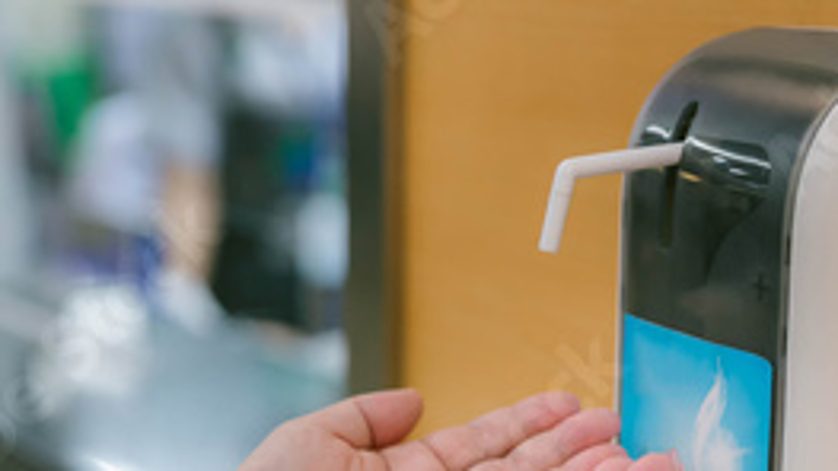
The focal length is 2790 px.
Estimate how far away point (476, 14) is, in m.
1.20
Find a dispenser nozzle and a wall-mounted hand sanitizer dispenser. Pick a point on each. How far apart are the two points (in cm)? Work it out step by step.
Dispenser nozzle: pixel (597, 170), depth ≈ 93.9 cm
Wall-mounted hand sanitizer dispenser: pixel (833, 399), depth ≈ 92.0 cm
Offset across the image ≈ 11.0 cm
Depth offset = 93.9 - 92.0 = 1.9 cm
Distance = √(offset across the image² + depth offset²) = √(11.0² + 1.9²) = 11.2 cm
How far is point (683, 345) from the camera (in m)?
0.97
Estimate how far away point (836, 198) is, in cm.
90.0
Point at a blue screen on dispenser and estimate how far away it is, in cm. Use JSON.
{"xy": [712, 459], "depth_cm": 96.5}
